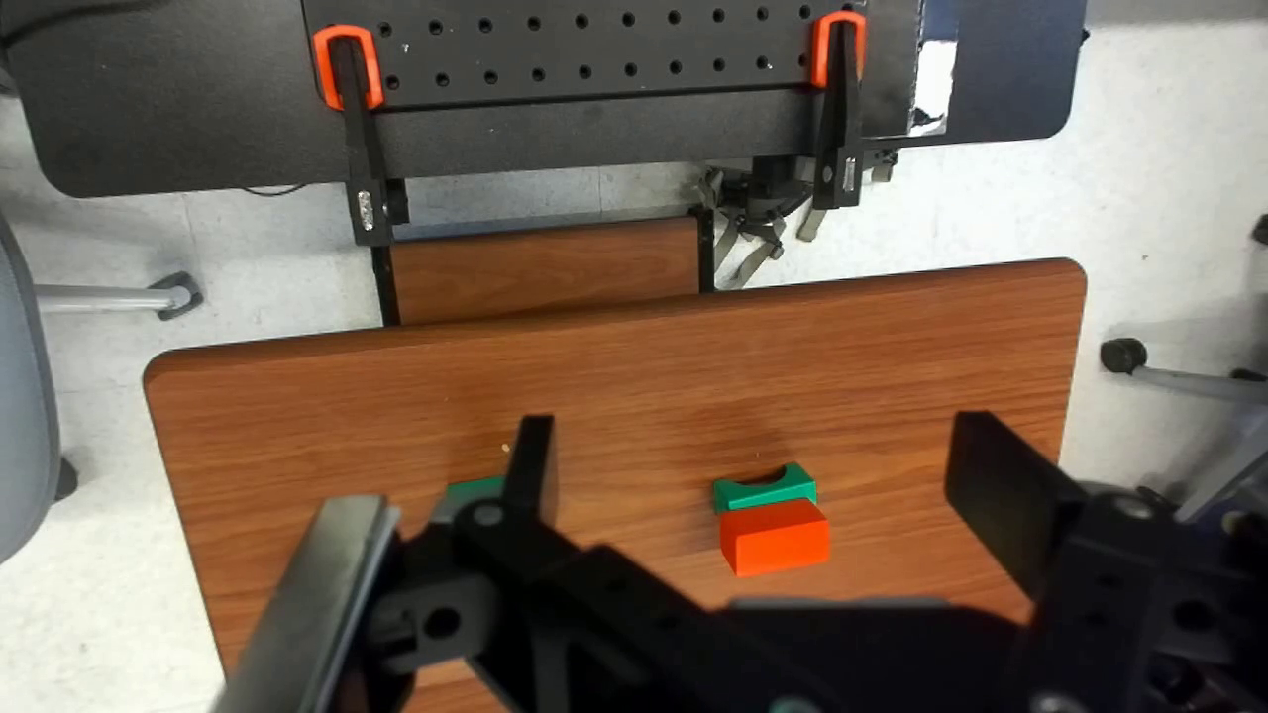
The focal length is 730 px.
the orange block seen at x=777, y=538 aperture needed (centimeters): 3.9
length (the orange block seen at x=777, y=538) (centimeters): 6.7
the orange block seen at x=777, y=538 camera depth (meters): 0.445
